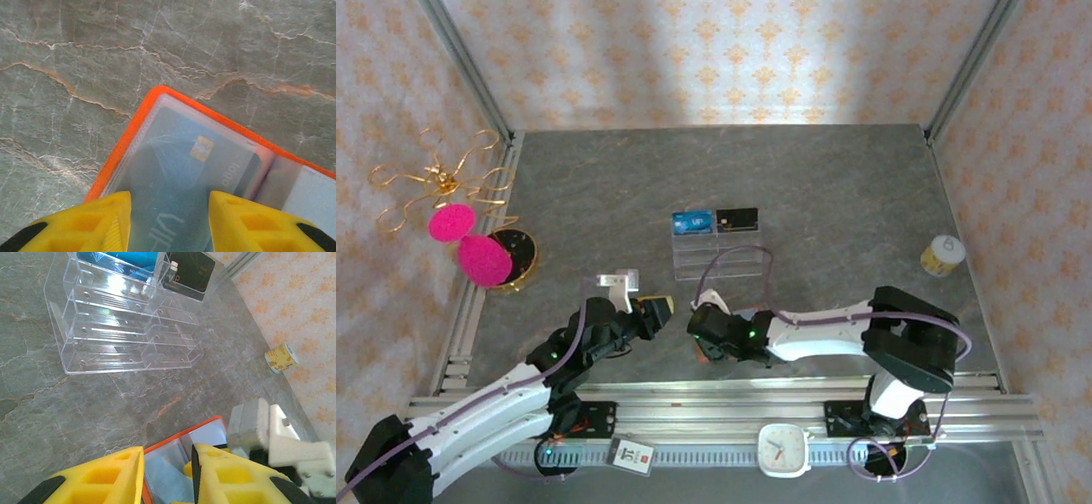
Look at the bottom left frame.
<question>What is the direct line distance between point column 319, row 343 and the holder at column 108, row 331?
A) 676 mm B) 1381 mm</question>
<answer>A) 676 mm</answer>
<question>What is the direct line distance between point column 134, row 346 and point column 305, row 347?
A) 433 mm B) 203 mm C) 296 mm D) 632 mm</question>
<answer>D) 632 mm</answer>
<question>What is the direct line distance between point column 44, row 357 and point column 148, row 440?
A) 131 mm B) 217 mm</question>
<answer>A) 131 mm</answer>
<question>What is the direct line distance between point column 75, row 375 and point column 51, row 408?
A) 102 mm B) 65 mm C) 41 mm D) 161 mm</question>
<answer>C) 41 mm</answer>
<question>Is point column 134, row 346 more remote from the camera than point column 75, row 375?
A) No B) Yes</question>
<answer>B) Yes</answer>
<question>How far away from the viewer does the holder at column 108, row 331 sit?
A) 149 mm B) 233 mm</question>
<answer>B) 233 mm</answer>
